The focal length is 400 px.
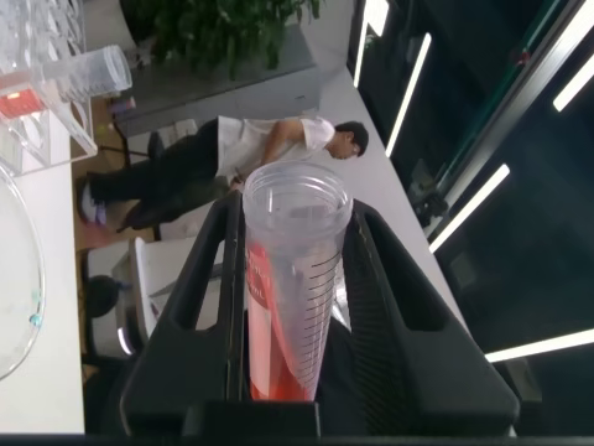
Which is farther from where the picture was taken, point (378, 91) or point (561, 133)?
point (378, 91)

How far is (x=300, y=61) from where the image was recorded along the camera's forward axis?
328.6 cm

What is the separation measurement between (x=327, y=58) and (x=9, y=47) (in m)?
4.523

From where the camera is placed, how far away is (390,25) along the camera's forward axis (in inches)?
216.87

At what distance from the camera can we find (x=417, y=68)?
202.87 inches

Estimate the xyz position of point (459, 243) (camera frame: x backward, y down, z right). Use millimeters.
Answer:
(-5313, 262, 2064)

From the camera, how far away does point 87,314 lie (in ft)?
5.803

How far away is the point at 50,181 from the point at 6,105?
0.381 feet

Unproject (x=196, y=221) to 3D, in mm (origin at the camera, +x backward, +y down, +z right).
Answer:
(-3453, -16, -884)

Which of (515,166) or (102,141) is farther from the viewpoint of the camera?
(515,166)

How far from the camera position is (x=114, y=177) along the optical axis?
228.5 centimetres

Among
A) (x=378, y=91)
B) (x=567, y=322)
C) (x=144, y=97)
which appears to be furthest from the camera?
(x=378, y=91)

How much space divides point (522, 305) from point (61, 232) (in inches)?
199.82

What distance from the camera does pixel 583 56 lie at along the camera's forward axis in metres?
3.414

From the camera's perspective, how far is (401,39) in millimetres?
5411

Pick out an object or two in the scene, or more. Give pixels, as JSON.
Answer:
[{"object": "tube", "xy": [295, 285]}]

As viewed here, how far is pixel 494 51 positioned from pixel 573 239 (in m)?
1.938

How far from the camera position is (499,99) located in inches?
154.41
